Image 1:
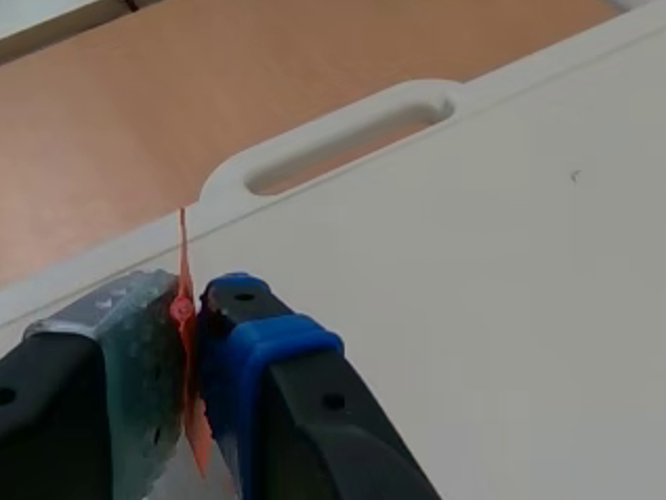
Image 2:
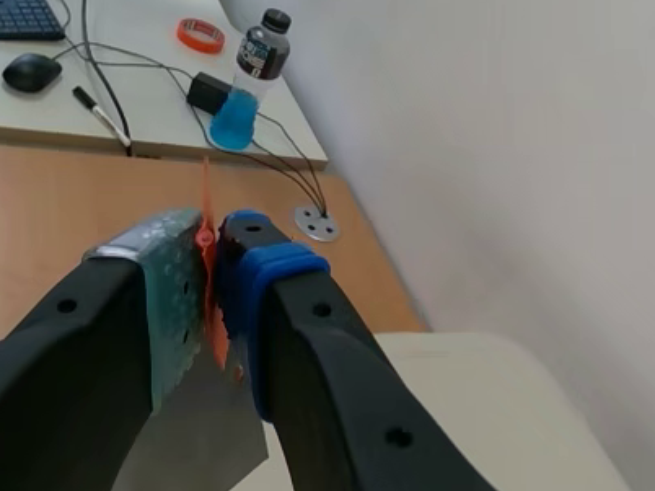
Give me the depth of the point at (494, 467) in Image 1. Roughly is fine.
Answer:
Looks like 11 inches.
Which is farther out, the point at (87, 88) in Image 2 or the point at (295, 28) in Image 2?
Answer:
It would be the point at (295, 28) in Image 2.
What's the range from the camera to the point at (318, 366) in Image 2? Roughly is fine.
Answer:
That's 3 inches.
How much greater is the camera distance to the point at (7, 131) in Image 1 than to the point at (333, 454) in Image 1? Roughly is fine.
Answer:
Looks like 25 inches.
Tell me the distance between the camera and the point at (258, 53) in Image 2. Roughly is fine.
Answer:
Depth: 34 inches.
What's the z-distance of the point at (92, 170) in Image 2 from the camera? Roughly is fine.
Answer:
It's roughly 33 inches from the lens.
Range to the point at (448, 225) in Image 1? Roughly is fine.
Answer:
Close to 13 inches.
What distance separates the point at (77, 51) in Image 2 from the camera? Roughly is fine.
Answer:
I'd say 38 inches.
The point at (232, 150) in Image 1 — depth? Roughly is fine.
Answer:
Around 27 inches.
